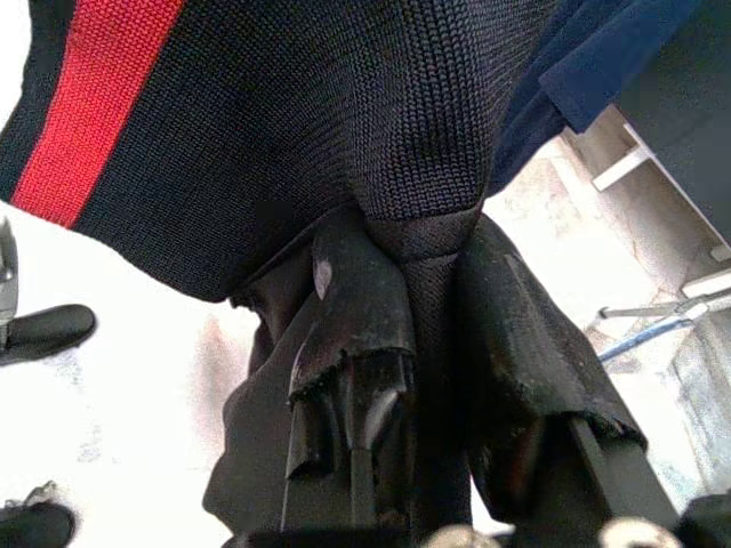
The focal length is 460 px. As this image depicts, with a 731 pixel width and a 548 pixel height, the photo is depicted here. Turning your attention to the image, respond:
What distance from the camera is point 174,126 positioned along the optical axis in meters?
0.089

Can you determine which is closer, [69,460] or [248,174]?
[248,174]

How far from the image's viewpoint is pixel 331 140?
8.6 cm

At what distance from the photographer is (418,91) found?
6.5 cm

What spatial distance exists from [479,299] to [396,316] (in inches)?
0.49

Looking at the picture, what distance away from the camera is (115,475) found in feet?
2.044

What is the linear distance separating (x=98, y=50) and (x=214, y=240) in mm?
46

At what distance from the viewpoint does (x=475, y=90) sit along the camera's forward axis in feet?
0.213

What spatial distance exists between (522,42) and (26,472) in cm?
76.0

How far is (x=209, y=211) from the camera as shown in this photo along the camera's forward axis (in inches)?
4.21

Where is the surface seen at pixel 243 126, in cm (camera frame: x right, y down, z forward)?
(-2.4, -2.8, 9.1)

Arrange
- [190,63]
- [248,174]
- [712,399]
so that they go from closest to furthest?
[190,63] → [248,174] → [712,399]

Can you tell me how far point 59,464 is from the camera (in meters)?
0.608

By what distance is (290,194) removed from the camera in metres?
0.103

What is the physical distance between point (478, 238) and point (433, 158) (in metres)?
0.014

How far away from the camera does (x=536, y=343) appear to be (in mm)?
58

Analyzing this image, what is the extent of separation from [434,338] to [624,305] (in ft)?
3.814

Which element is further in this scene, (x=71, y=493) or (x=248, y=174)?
(x=71, y=493)

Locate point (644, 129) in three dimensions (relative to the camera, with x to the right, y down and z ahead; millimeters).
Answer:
(610, -303, 1009)

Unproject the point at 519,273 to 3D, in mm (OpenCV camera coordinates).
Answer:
(22, 1, 66)

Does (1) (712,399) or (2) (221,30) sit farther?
(1) (712,399)

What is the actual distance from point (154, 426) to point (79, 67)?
2.236 feet

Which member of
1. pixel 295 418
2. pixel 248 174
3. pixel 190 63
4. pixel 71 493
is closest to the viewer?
pixel 295 418
